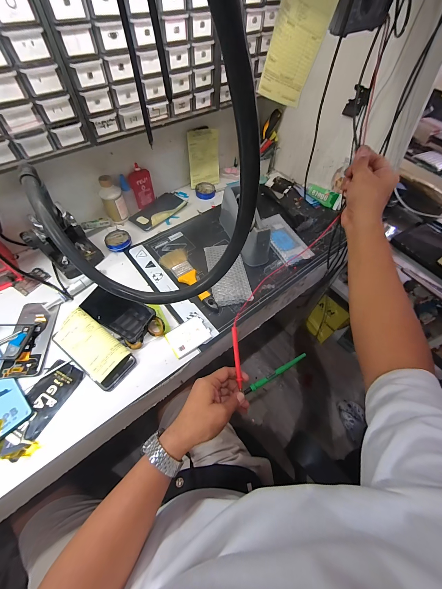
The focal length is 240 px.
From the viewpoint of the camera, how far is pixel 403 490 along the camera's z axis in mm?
201

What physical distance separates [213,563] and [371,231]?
47.5cm

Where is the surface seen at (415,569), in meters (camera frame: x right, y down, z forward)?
(0.129, 0.183, 0.159)

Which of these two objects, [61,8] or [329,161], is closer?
[61,8]

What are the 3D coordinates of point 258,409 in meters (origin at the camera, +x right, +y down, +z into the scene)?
(0.178, 0.551, 1.140)

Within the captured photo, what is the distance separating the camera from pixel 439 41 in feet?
1.384

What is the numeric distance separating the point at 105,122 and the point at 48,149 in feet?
0.360

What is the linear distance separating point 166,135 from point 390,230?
1.056m

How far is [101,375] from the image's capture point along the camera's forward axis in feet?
1.407

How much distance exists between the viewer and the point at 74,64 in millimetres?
355

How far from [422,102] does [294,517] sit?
2.433 ft

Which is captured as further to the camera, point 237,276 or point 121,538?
point 237,276

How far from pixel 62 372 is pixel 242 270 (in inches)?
16.61

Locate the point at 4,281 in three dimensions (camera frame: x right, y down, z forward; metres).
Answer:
(-0.484, -0.028, 0.533)

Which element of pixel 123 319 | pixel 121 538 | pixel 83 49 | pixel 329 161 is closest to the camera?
pixel 121 538

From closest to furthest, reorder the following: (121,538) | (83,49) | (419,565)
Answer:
1. (419,565)
2. (121,538)
3. (83,49)

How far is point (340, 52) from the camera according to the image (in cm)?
53.5

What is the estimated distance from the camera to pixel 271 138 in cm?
75.1

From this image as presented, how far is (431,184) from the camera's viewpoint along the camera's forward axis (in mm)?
1044

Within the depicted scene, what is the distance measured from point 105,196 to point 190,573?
0.684 meters

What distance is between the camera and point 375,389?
341mm

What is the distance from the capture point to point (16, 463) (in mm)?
373

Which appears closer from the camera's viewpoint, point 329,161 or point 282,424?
point 329,161
